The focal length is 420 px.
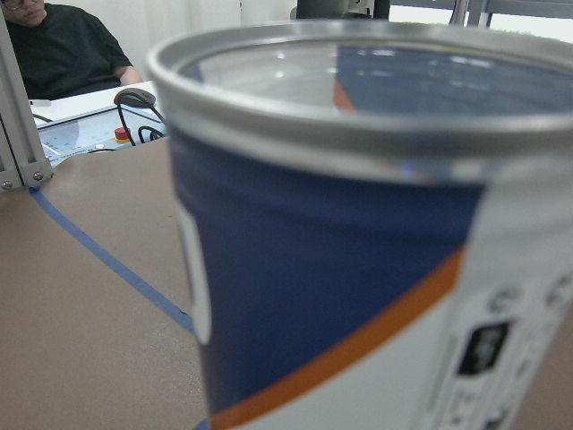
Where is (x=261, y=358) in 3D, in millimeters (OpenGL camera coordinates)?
(-6, -36, -106)

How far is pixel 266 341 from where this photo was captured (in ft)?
0.34

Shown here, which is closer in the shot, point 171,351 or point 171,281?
point 171,351

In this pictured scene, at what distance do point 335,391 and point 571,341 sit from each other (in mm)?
271

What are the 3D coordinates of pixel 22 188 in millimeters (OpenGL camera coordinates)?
(-294, 31, -461)

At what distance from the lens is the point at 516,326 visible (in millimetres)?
122

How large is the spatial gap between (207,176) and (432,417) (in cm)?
8.9

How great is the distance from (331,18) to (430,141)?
1.02 m

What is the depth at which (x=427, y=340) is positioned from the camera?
0.322 ft

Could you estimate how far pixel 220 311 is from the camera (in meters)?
0.11

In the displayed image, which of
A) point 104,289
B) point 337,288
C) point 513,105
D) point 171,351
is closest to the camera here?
point 337,288

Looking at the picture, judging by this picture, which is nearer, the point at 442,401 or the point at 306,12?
the point at 442,401

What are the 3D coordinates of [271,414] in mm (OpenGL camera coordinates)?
(-4, -52, -110)

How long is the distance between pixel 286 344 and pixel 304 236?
1.09 inches

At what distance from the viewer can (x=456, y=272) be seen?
96mm

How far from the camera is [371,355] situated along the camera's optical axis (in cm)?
9.6

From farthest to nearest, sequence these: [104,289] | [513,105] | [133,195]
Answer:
[133,195], [104,289], [513,105]

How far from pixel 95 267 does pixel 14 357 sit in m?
0.10

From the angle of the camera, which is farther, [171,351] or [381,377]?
[171,351]

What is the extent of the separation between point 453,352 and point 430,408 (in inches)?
0.67

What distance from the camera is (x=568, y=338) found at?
11.51 inches

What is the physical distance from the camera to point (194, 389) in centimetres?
25.5

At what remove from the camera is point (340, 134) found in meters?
0.10
